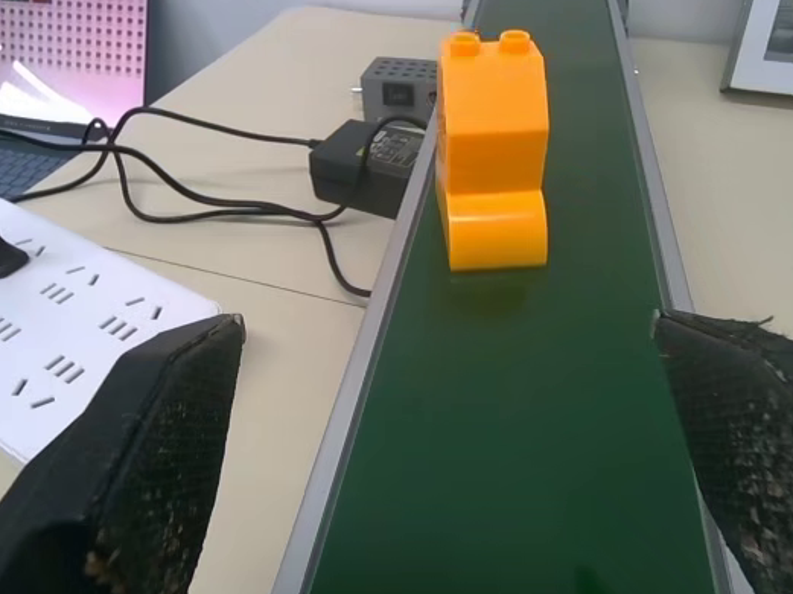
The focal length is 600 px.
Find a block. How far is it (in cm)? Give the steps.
Pixel: (492, 150)
Endpoints: (492, 42), (496, 269)
Size in pixels = √((496 - 492)² + (269 - 42)²) = 227 px
Actual size ≈ 7.8 cm
Depth = focal length × actual size / size in pixels = 600 × 7.8 / 227 = 20.6 cm
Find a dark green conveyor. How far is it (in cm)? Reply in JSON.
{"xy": [539, 413], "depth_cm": 16.1}
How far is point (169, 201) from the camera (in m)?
0.382
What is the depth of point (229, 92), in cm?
50.6
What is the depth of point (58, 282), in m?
0.287
